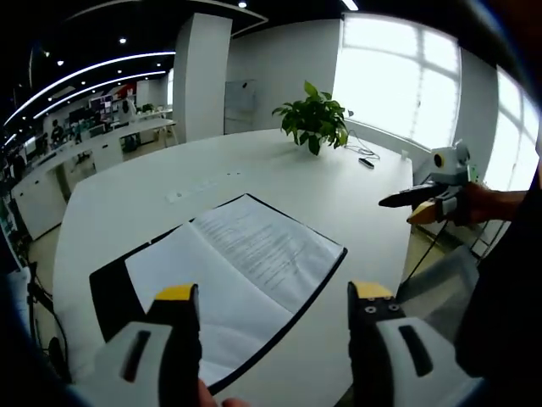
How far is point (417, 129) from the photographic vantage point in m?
1.542

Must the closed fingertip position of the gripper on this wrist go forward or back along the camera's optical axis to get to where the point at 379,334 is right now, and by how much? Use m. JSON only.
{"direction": "back", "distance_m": 0.069}

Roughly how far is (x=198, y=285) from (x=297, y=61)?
3.022 metres

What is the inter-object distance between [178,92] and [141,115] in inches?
93.35

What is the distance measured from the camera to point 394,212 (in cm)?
51.1

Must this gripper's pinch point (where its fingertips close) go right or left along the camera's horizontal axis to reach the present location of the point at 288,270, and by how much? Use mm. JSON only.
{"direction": "right", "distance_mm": 23}

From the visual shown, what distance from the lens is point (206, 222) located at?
0.385 m

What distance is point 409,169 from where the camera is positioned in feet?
3.450

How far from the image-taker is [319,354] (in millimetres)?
181

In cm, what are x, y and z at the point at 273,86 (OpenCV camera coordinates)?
(-0.1, -194.8, 253.7)

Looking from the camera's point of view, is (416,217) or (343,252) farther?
(343,252)

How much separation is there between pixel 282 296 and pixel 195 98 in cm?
287.5

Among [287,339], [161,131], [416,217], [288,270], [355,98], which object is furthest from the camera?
[161,131]

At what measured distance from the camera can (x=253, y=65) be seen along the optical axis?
2.566 meters

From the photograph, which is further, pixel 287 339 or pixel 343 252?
pixel 343 252

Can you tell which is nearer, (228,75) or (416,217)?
(416,217)

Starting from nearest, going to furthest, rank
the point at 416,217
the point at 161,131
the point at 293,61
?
the point at 416,217, the point at 293,61, the point at 161,131

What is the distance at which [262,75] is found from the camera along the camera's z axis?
254.0 cm

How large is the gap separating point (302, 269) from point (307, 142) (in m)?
0.675

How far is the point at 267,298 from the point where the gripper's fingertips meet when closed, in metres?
0.164

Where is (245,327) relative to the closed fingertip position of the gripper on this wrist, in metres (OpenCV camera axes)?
(-0.044, 0.119, 0.093)

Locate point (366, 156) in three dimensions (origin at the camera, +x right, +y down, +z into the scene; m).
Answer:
(0.642, -0.324, 1.084)

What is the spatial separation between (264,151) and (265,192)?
0.419 m

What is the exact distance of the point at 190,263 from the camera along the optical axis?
0.956ft

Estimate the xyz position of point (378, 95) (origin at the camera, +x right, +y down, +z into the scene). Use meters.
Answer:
(1.367, -1.394, 1.693)

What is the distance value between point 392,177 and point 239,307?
94.7cm

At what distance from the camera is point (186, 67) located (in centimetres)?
180.3
